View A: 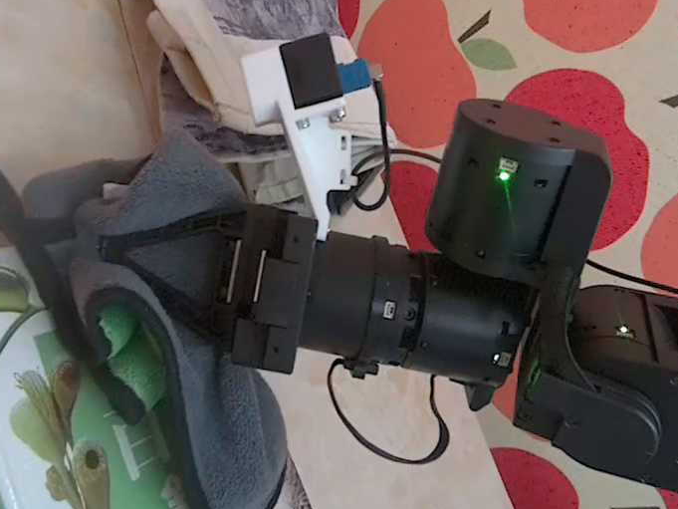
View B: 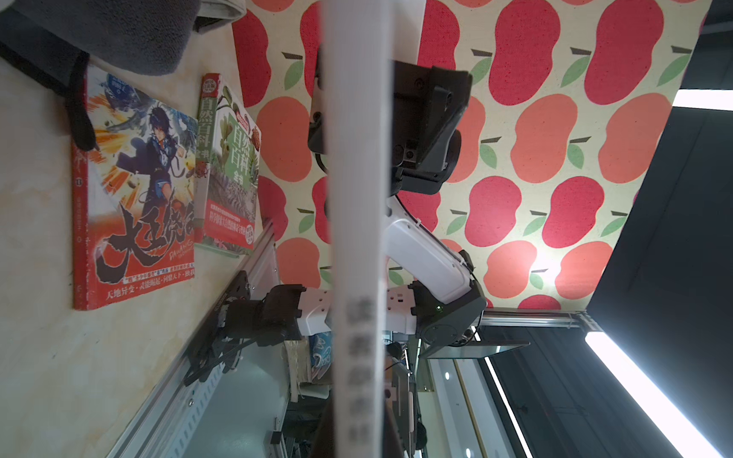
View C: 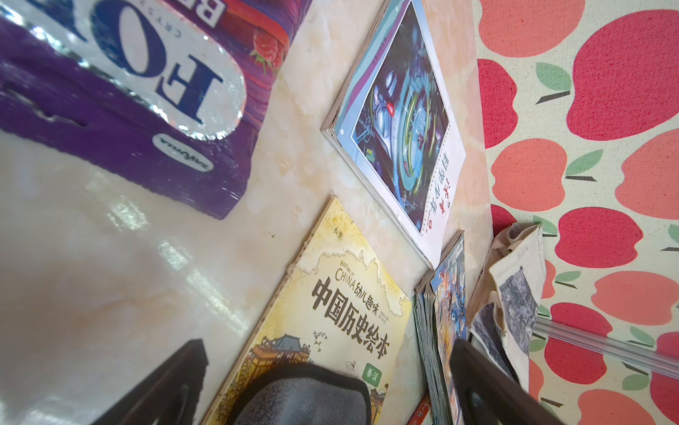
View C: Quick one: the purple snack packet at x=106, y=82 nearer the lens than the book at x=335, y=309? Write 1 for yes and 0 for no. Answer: 1
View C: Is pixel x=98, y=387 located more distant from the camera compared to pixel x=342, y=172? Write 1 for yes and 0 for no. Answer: 0
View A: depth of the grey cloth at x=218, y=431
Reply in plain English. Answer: 31.1 centimeters.
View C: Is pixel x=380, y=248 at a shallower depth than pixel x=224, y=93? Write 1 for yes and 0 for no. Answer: 0
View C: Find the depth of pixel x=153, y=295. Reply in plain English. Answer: Estimated at 10.9 centimeters.
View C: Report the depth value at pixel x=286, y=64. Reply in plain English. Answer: Its depth is about 15.1 centimeters.
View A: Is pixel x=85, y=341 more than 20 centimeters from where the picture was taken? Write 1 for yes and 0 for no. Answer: 1
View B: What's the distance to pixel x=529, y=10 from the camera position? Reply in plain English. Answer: About 58.0 centimeters.
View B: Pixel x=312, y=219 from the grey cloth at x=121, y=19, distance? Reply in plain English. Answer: Somewhere around 58.9 centimeters.
